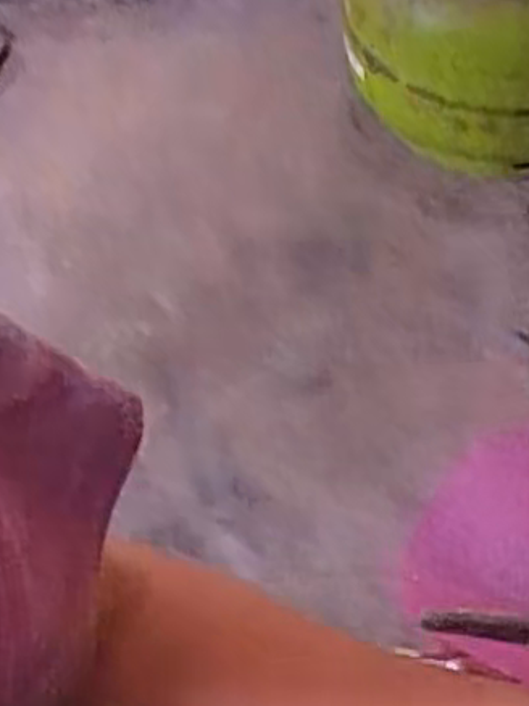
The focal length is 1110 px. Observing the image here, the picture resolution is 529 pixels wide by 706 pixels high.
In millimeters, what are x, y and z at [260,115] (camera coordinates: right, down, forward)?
(-1, -215, 1079)

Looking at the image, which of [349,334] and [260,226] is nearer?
[349,334]

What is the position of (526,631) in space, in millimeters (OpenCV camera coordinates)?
(128, 136, 526)

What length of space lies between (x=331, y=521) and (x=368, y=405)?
10.7 cm

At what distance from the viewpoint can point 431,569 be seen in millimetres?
763

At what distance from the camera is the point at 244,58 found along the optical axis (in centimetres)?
111.1

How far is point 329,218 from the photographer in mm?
996

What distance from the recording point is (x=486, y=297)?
36.29 inches

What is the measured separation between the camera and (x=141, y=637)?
42.0 cm

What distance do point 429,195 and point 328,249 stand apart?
0.357 feet

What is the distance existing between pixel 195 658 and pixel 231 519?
1.210 feet

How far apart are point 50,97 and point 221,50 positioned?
0.169m

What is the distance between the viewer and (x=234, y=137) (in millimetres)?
1076

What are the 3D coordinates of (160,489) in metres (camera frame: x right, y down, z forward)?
(-0.074, 0.099, 0.809)

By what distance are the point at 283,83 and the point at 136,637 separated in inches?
29.83

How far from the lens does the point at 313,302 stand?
938 mm

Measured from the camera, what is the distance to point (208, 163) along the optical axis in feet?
3.501

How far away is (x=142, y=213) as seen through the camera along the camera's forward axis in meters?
1.055

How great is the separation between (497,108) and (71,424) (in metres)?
0.652
